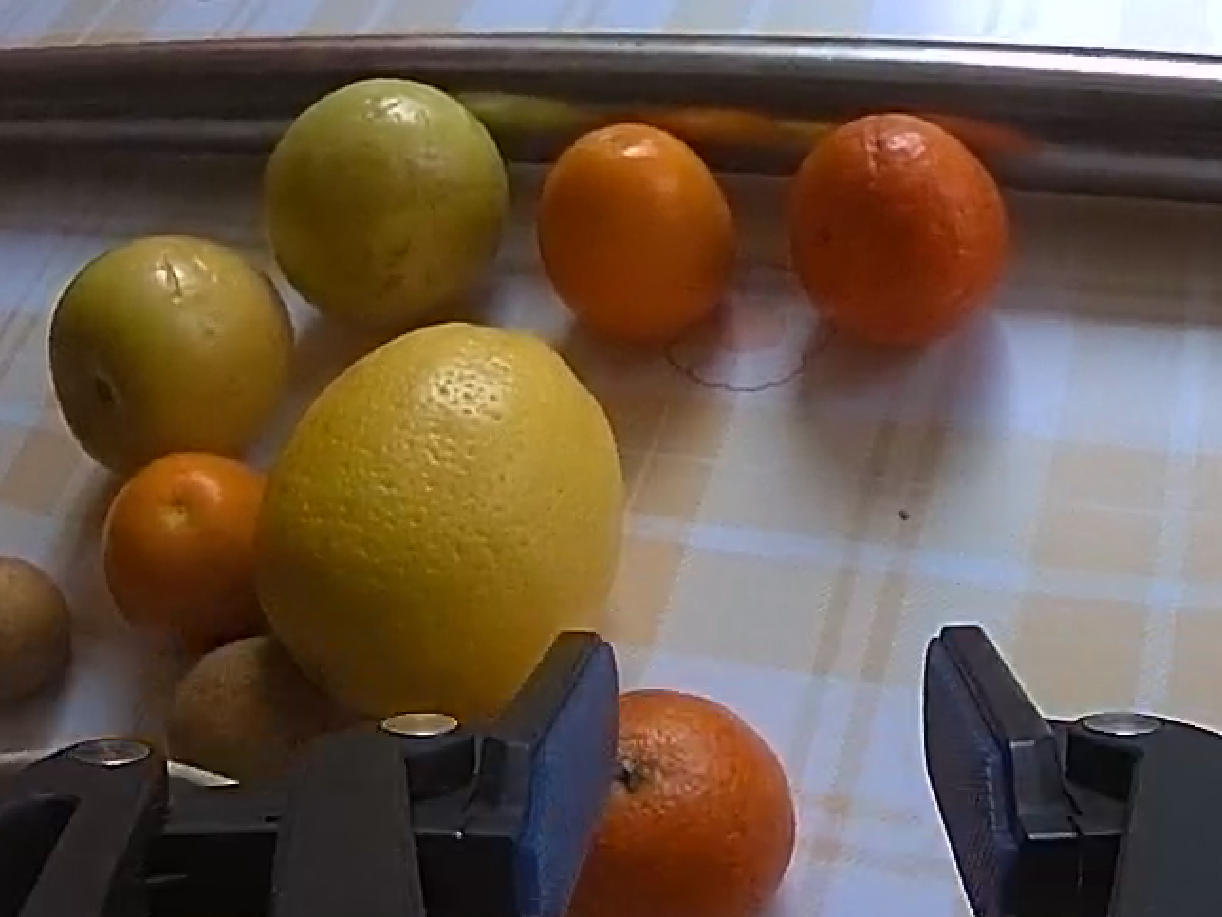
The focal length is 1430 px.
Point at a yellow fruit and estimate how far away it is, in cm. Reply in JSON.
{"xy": [446, 496], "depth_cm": 19.3}
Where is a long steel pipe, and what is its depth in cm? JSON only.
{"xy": [1173, 128], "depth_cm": 25.0}
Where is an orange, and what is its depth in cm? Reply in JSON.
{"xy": [689, 857], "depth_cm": 17.6}
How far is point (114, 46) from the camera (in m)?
0.33
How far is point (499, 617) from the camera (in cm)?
19.4
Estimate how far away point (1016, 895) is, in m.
0.10
